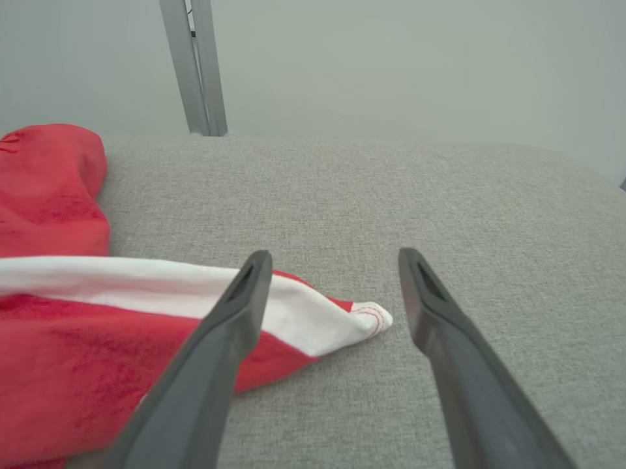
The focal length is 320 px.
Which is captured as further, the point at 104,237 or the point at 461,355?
the point at 104,237

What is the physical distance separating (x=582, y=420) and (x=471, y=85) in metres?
0.605

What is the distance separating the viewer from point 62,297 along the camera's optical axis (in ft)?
0.402

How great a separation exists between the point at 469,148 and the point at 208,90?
46.4 centimetres

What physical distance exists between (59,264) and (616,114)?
918 mm

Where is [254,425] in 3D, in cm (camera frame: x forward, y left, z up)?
(13.2, 2.4, -7.8)

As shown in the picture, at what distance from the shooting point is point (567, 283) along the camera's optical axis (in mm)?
198

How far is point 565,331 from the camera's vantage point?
17.1 cm

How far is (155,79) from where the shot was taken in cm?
57.1

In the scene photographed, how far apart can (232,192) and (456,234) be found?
0.559ft

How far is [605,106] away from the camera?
614 mm

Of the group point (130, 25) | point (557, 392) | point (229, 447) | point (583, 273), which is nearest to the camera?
point (229, 447)

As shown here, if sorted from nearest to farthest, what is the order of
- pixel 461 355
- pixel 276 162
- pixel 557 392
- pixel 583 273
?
1. pixel 461 355
2. pixel 557 392
3. pixel 583 273
4. pixel 276 162

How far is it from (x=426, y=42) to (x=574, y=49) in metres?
0.277

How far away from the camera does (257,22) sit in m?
0.519

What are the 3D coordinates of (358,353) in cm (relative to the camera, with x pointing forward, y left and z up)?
(15.6, -2.2, -5.8)

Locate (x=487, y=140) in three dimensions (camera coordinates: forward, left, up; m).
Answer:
(0.659, -0.366, 0.197)

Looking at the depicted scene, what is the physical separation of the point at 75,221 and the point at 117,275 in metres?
0.081

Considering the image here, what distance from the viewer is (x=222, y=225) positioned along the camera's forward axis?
22.1 centimetres

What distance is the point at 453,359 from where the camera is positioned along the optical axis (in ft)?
0.229

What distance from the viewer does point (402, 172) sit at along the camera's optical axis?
0.974 ft
